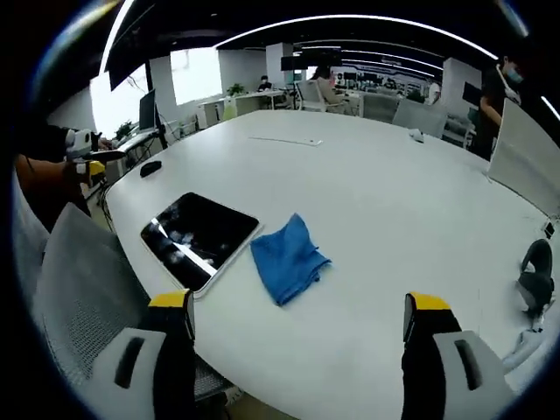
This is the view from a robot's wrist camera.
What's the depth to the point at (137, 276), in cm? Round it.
22 centimeters

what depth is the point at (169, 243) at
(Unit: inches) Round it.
11 inches

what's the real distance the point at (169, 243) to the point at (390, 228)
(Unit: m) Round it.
0.38 meters

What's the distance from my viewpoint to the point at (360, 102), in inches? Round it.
54 inches

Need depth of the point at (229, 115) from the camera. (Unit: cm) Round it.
350 centimeters

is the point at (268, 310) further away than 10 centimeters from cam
yes

